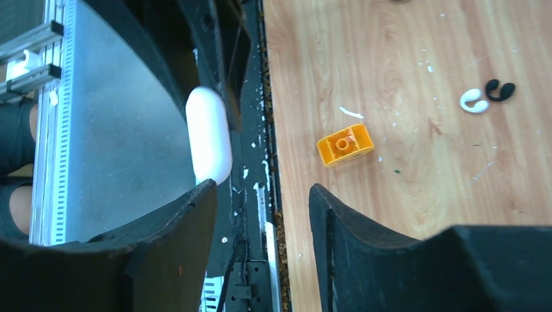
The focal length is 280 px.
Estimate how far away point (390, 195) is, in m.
0.34
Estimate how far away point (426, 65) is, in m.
0.34
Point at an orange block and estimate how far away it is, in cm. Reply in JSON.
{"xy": [344, 145], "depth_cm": 33.7}
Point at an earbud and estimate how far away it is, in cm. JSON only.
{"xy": [472, 94], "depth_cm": 30.9}
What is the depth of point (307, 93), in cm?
39.9
